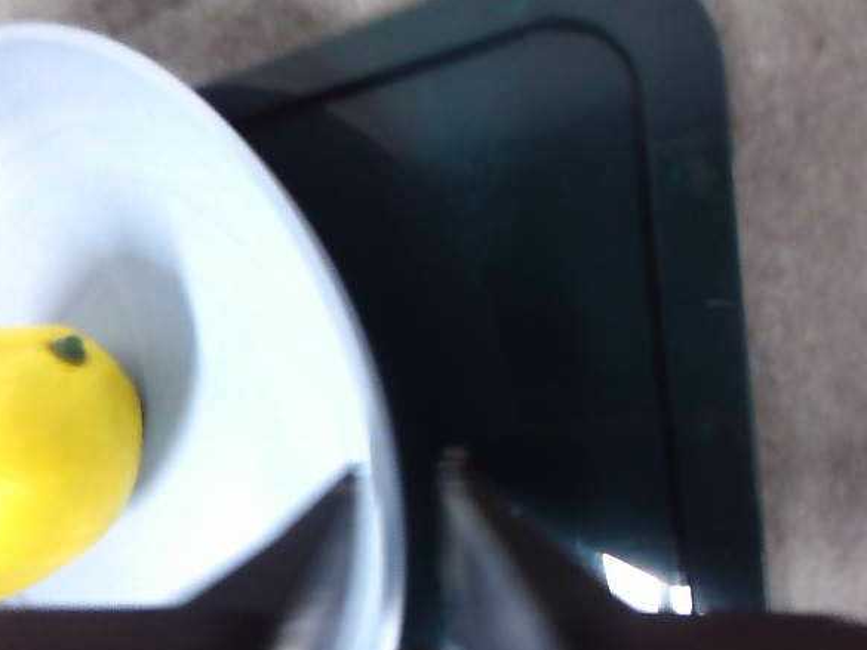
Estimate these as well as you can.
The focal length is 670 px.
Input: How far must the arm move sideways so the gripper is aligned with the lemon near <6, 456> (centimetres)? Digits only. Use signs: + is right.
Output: -7.8
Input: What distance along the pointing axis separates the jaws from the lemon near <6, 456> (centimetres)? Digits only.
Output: 1.0
